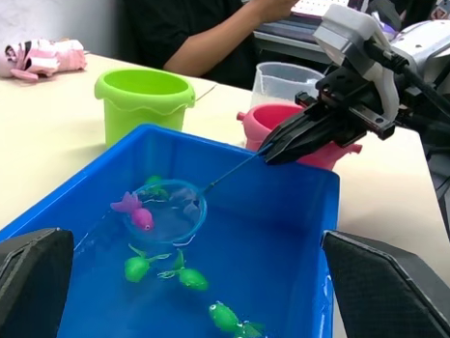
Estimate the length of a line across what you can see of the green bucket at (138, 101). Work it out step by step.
True size ≈ 11.0 cm
Opposite edges: (105, 109), (193, 89)
Size in the image = √((193 − 105)² + (109 − 89)²) = 90 px
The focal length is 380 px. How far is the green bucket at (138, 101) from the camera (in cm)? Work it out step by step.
Distance from the camera = focal length × true size / size in the image = 380 × 11.0 / 90 = 46.4 cm
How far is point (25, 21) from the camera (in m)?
0.791
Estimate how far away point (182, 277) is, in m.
0.283
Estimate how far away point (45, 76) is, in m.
0.753
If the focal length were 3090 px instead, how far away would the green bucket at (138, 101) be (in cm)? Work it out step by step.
Distance from the camera = focal length × true size / size in the image = 3090 × 11.0 / 90 = 377.7 cm
